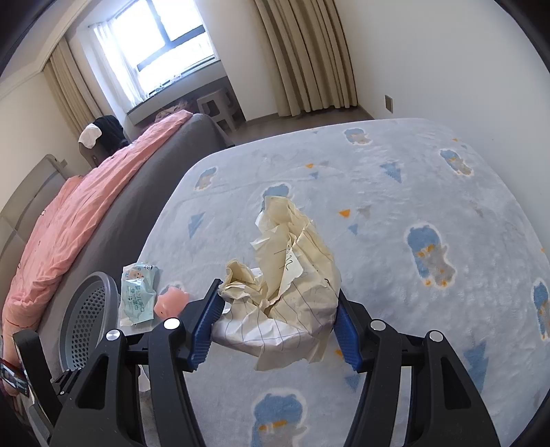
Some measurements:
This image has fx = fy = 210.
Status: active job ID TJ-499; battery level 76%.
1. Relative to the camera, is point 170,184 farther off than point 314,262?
Yes.
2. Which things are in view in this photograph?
In view are a bed with a patterned sheet, a crumpled cream wad held between black gripper fingers, a pink cloth, a window, curtains, a small packet and a round pink item.
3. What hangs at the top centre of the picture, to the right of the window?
A beige curtain.
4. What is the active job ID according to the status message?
The active job ID is TJ-499.
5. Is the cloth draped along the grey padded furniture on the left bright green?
No, the cloth draped there is pink.
